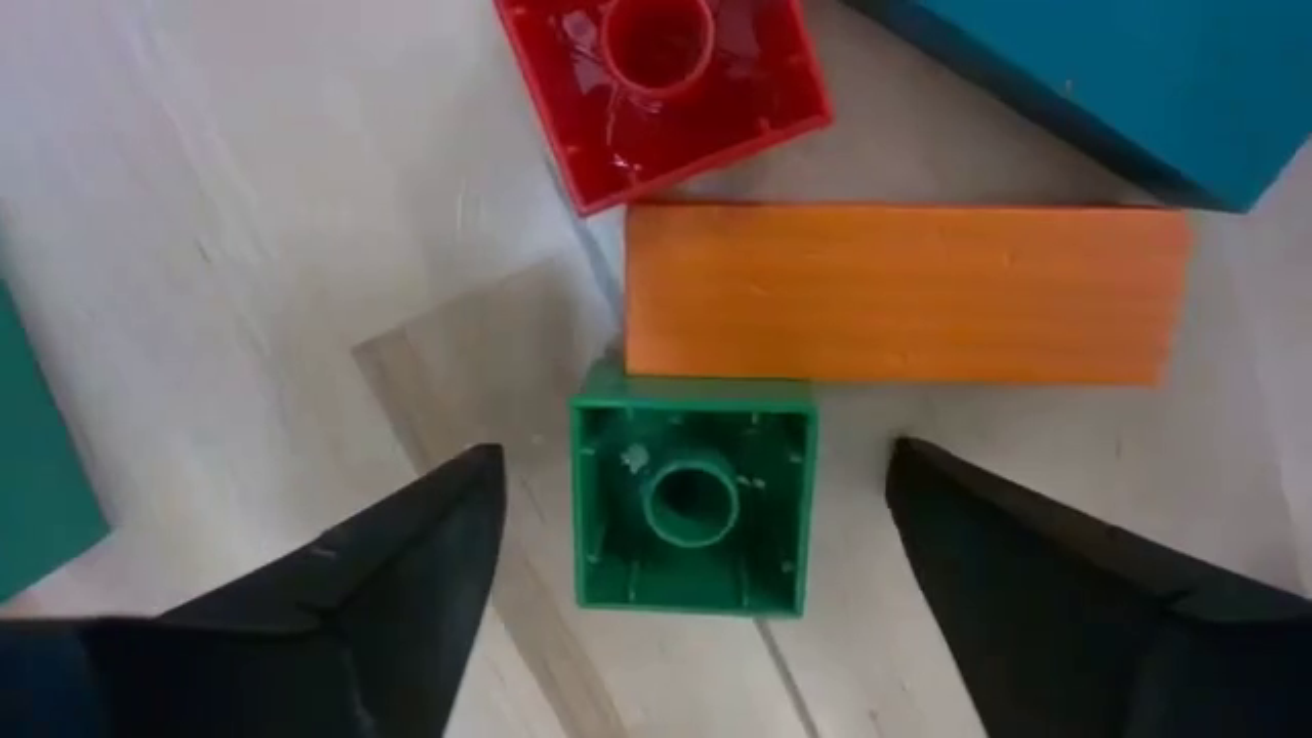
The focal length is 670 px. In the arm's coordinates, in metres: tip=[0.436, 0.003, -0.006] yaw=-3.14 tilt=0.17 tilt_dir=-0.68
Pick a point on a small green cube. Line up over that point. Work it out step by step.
Small green cube: pixel (691, 509)
Spot straight below the gripper: (718, 480)
Gap right in the picture ≈ -0.004 m
Gap up in the picture ≈ 0.002 m
Picture right, in the arm's axes = (cos(yaw), sin(yaw)) = (cos(-3.14), sin(-3.14)) = (-1.000, -0.002)
Picture up, in the arm's axes = (-sin(yaw), cos(yaw)) = (0.002, -1.000)
Move = gap right * picture right + gap up * picture up = -0.004 * (-1.000, -0.002) + 0.002 * (0.002, -1.000) = (0.004, -0.002) m
New position = tip + move = (0.436, 0.003) + (0.004, -0.002) = (0.440, 0.001) m
Distance to move = sqrt(0.004^2 + (-0.002)^2) = 0.004 m
Lined up before moving (within 0.02 m)? 0.004 < 0.02, so yes
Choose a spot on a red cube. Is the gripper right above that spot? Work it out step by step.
Red cube: pixel (661, 80)
Spot straight below the gripper: (718, 480)
Gap right in the picture ≈ -0.008 m
Gap up in the picture ≈ 0.058 m
Picture right, in the arm's axes = (cos(yaw), sin(yaw)) = (cos(-3.14), sin(-3.14)) = (-1.000, -0.002)
Picture up, in the arm's axes = (-sin(yaw), cos(yaw)) = (0.002, -1.000)
Move = gap right * picture right + gap up * picture up = -0.008 * (-1.000, -0.002) + 0.058 * (0.002, -1.000) = (0.008, -0.058) m
New position = tip + move = (0.436, 0.003) + (0.008, -0.058) = (0.444, -0.055) m
Distance to move = sqrt(0.008^2 + (-0.058)^2) = 0.059 m
Lined up (within 0.02 m)? 0.059 >= 0.02, so no
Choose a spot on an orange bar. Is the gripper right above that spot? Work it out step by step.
Orange bar: pixel (907, 292)
Spot straight below the gripper: (718, 480)
Gap right in the picture ≈ 0.024 m
Gap up in the picture ≈ 0.033 m
Picture right, in the arm's axes = (cos(yaw), sin(yaw)) = (cos(-3.14), sin(-3.14)) = (-1.000, -0.002)
Picture up, in the arm's axes = (-sin(yaw), cos(yaw)) = (0.002, -1.000)
Move = gap right * picture right + gap up * picture up = 0.024 * (-1.000, -0.002) + 0.033 * (0.002, -1.000) = (-0.024, -0.033) m
New position = tip + move = (0.436, 0.003) + (-0.024, -0.033) = (0.412, -0.030) m
Distance to move = sqrt((-0.024)^2 + (-0.033)^2) = 0.041 m
Lined up (within 0.02 m)? 0.041 >= 0.02, so no
